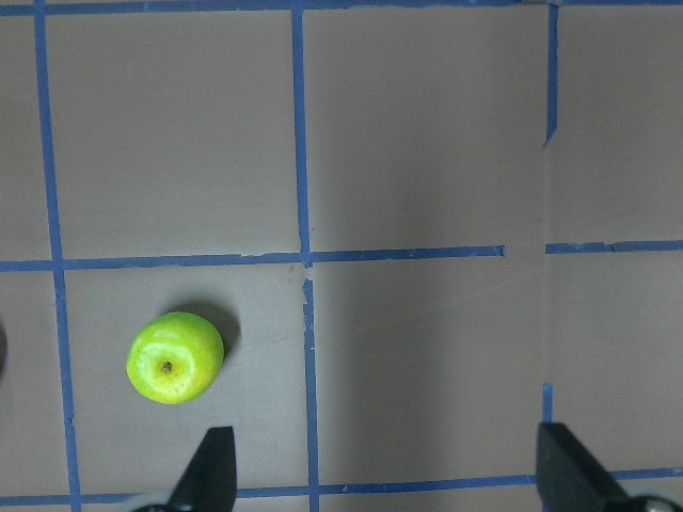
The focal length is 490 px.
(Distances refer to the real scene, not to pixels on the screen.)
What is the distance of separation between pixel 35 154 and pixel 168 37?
0.166 meters

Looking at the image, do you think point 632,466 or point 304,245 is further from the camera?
point 632,466

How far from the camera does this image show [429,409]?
50.0cm

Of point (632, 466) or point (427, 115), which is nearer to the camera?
point (427, 115)

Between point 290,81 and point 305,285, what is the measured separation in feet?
0.638

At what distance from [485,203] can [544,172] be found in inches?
2.57

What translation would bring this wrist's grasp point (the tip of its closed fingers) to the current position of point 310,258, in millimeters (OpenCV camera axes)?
(-46, -57, 323)

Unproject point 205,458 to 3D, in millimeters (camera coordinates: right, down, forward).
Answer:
(-35, 51, 126)

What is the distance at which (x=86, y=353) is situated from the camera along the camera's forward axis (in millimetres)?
485

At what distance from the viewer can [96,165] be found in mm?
467

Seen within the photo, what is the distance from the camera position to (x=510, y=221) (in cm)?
48.5

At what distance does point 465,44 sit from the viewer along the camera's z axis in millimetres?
468

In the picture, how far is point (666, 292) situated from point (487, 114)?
0.256m

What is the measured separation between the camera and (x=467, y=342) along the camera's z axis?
495mm

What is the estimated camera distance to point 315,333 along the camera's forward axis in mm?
490

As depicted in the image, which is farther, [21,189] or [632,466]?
[632,466]

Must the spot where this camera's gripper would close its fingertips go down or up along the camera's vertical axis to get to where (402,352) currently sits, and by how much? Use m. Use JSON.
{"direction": "down", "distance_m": 0.037}

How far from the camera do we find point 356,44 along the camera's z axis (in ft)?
1.525

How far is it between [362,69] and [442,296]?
231 millimetres

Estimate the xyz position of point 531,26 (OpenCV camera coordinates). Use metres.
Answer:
(0.178, -0.220, 0.469)

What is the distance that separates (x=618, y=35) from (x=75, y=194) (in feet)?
1.773

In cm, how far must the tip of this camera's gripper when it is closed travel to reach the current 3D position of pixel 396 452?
37.3

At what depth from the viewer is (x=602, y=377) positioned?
503 millimetres

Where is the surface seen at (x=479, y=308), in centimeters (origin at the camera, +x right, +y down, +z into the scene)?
(13.5, 5.1, 49.2)

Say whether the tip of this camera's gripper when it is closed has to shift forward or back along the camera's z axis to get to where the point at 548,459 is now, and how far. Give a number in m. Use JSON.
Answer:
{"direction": "back", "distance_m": 0.023}
